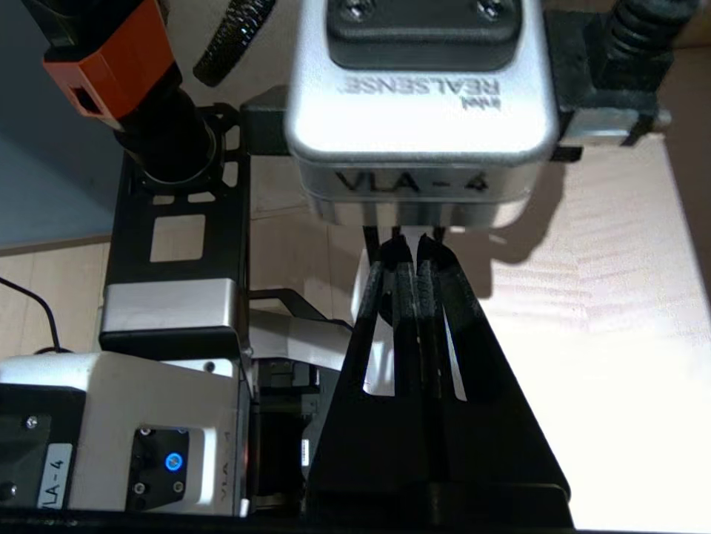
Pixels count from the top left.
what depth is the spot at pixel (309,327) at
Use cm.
~86.8 centimetres

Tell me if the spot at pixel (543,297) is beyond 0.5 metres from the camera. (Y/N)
N

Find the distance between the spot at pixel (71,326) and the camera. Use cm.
~121.2 centimetres

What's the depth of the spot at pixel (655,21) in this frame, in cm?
~6.7 centimetres

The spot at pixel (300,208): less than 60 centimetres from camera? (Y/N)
N

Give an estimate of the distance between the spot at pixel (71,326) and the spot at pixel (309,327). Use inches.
~28.1 inches

